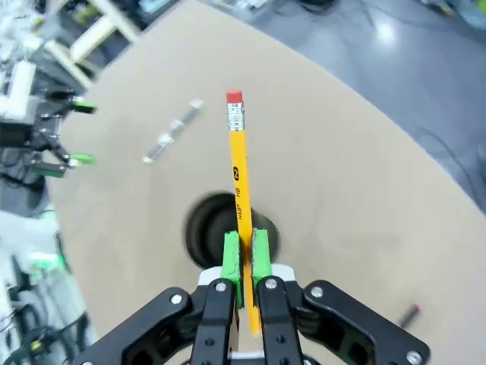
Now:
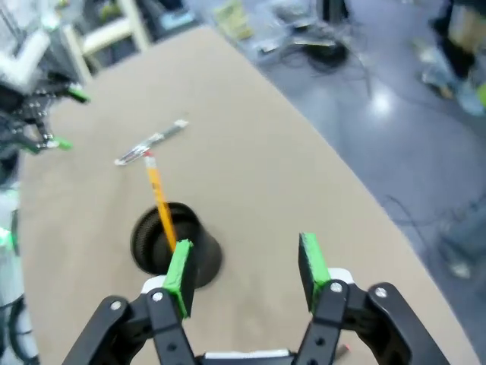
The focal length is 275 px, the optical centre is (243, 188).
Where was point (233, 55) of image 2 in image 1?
[230, 22]
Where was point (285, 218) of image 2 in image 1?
[328, 177]
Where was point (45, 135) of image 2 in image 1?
[65, 155]
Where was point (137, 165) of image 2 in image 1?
[165, 158]
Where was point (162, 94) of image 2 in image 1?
[170, 80]
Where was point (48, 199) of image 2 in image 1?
[85, 216]
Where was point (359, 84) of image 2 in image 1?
[359, 18]
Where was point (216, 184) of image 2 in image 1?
[251, 157]
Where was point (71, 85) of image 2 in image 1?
[73, 98]
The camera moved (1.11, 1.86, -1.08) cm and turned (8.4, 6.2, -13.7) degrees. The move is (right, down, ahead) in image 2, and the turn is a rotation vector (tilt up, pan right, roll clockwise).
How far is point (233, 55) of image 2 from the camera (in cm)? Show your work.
Same point in image 1: (230, 22)
Lens distortion: too large to triangulate
Depth by eye: about 55.4 cm
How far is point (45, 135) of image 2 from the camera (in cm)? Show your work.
Same point in image 1: (65, 155)
Lens distortion: too large to triangulate
Depth by eye: about 32.9 cm
